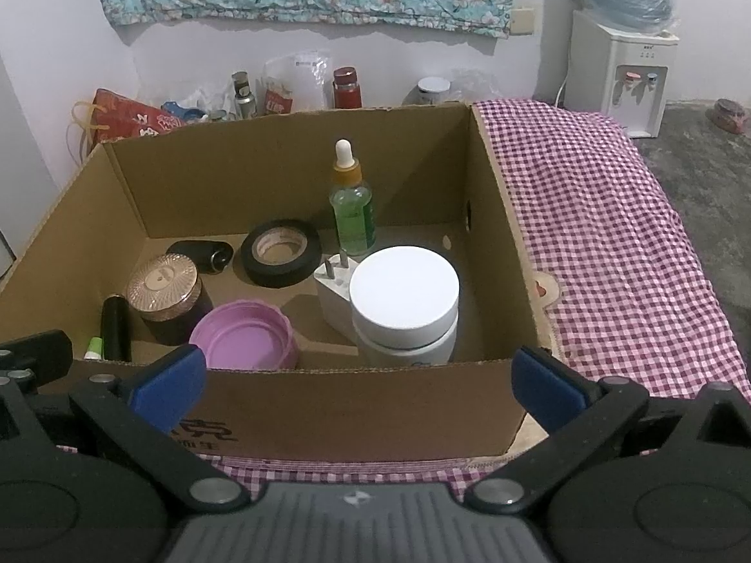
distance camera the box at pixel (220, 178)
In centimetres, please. Around 40.5 cm.
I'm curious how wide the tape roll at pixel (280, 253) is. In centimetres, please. 6.7 cm, roughly.
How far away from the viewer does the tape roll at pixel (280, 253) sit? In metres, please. 0.400 m or so.
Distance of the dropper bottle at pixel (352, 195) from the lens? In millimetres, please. 357 mm, roughly.
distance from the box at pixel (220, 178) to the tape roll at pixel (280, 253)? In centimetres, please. Looks like 8.7 cm.
